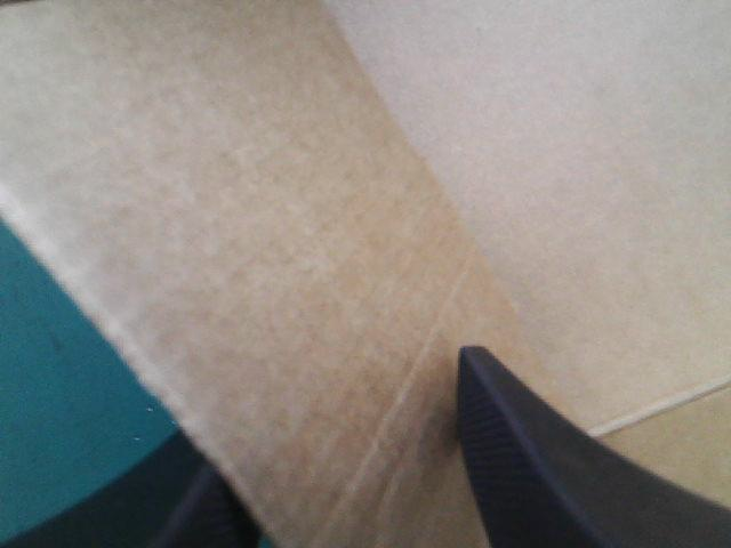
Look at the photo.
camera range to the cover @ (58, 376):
23.0 cm
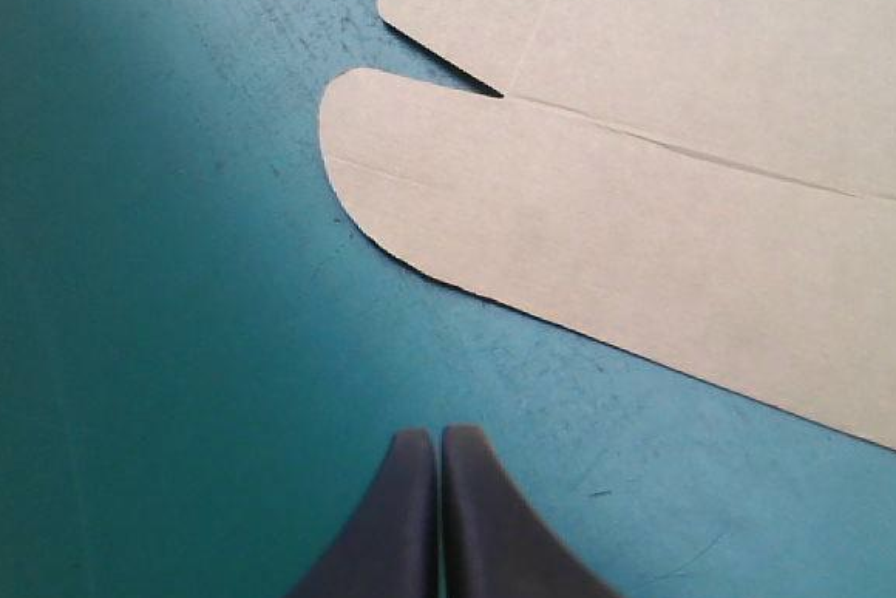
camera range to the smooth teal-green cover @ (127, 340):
39.1 cm
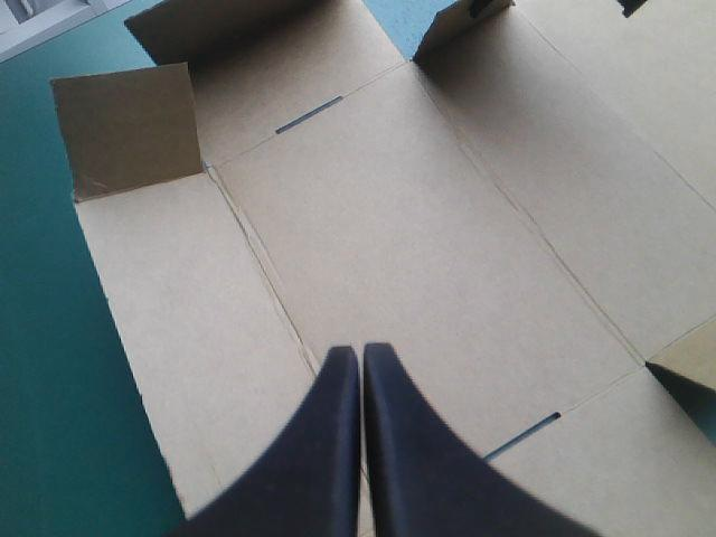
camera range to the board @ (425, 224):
41.2 cm
